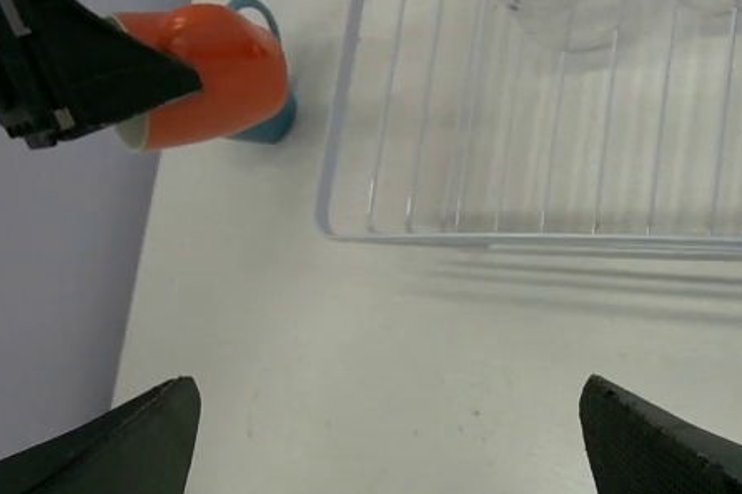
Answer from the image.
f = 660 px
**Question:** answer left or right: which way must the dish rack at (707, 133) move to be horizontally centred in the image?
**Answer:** Left

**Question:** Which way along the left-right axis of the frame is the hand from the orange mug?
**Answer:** Right

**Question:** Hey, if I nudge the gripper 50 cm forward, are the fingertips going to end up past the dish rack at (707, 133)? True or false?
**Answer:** True

